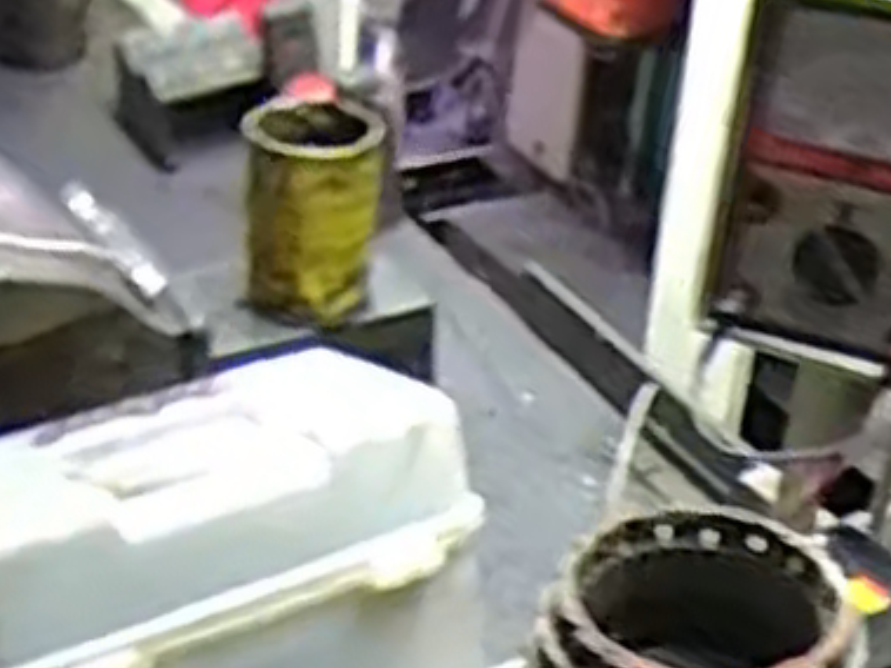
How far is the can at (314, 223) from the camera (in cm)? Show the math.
Endpoints: (314, 97), (314, 327)
Real size ≈ 13.6 cm
Size in pixels = 327 - 97 = 230 px
Focal length ≈ 1720 px
Depth = focal length × real size / size in pixels = 1720 × 13.6 / 230 = 101.7 cm
